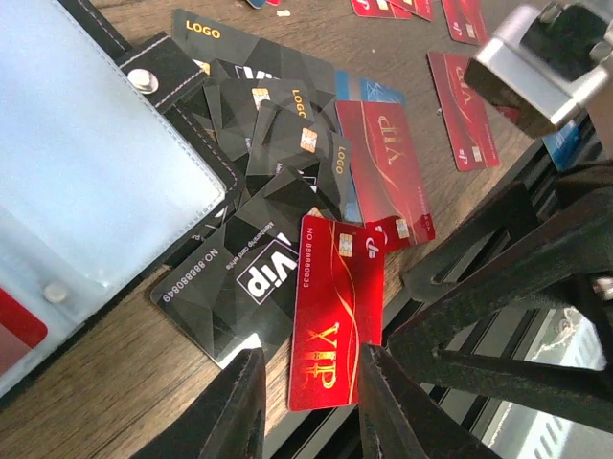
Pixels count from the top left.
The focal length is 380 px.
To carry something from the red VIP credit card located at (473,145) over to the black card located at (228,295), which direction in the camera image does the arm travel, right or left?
left
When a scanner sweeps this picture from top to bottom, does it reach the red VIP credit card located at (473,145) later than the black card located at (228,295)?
no
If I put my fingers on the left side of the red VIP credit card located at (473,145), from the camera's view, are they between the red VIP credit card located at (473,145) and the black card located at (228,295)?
yes
